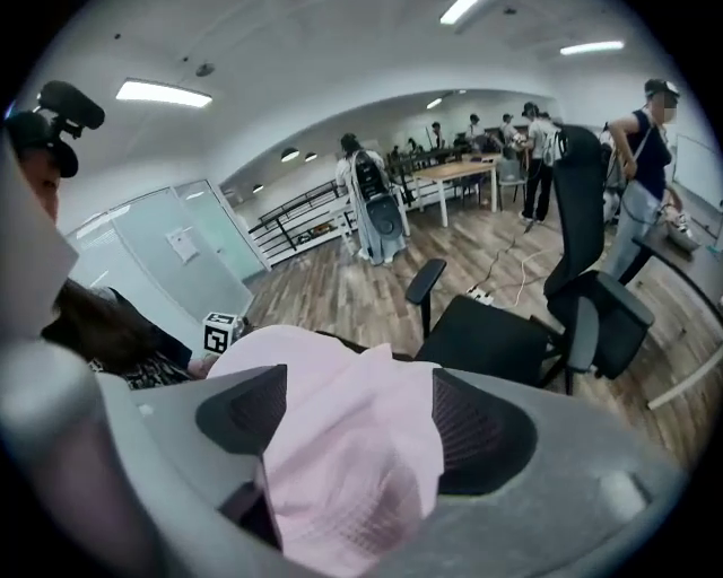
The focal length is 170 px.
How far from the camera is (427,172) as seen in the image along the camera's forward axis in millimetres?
2301

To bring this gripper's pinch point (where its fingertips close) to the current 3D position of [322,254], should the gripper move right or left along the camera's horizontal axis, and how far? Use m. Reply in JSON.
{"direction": "left", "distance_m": 0.625}

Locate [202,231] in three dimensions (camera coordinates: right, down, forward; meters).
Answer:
(-2.483, -0.845, 2.107)

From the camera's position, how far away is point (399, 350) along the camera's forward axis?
1.20 m

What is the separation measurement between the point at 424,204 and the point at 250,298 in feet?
12.12

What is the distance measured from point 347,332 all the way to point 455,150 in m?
3.74

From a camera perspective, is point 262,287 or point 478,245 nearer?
point 478,245

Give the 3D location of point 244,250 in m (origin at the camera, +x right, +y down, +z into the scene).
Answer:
(-2.237, -0.684, 2.984)

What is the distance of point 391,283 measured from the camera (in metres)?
1.77

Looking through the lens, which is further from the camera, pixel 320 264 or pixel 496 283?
pixel 320 264

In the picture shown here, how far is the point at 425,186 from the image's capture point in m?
3.32

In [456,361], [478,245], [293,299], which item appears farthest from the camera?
[293,299]

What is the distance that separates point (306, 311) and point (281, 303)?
1.886ft

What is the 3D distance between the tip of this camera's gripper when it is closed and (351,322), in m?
1.51

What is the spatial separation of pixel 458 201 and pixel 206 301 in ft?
14.58

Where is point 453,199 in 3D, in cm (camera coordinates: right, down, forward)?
(189.0, -167.9, 288.1)

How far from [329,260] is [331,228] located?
1302mm

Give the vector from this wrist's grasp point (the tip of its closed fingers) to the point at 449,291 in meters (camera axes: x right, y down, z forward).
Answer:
(0.828, 0.013, 1.310)

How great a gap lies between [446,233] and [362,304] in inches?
60.45

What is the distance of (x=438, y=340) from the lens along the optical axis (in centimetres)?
71.3

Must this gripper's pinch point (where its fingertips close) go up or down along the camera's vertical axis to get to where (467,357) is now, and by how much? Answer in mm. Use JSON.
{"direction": "down", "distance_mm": 245}

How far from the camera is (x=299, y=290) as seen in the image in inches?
93.19

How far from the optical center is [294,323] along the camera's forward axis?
187.7cm

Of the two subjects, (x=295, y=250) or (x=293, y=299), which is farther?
(x=295, y=250)

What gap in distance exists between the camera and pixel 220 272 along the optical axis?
7.404 ft

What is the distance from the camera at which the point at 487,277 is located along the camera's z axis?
1351mm

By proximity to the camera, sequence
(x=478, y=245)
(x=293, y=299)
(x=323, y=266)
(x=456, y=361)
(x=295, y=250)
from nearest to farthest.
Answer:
(x=456, y=361) → (x=478, y=245) → (x=293, y=299) → (x=323, y=266) → (x=295, y=250)
